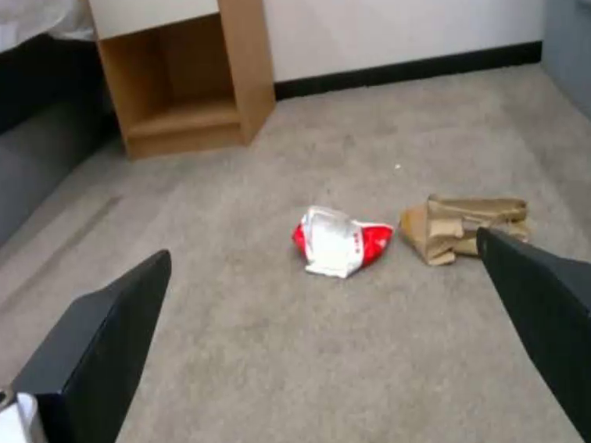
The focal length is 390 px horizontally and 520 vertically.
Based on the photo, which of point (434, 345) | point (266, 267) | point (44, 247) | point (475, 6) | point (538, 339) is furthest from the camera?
point (475, 6)

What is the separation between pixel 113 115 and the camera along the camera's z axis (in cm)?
144.2

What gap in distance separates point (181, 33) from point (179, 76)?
0.11 metres

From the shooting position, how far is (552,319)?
93mm

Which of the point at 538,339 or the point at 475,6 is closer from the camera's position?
the point at 538,339

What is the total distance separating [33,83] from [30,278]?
1.370 feet

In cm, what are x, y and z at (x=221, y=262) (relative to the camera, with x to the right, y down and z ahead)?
(-12.8, 5.4, 67.3)

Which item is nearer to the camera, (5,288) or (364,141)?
(5,288)

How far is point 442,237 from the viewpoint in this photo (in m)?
0.56

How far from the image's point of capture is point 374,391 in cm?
43.1

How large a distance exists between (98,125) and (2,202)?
0.50 m

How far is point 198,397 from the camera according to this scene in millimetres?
470

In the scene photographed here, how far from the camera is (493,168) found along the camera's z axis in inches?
28.90

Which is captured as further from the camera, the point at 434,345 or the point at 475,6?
the point at 475,6

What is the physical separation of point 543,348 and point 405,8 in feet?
3.93

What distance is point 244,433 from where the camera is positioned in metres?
0.42

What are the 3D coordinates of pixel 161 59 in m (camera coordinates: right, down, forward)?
(-0.462, -0.418, 1.313)

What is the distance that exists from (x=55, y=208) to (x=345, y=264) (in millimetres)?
812

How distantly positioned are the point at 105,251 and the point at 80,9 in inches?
22.62

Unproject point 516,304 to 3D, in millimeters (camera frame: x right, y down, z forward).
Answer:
(62, 17, 108)

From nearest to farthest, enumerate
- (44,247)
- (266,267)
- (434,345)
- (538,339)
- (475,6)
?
(538,339)
(434,345)
(266,267)
(44,247)
(475,6)

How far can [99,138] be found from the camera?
1.35 metres

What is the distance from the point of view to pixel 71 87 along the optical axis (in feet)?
3.55
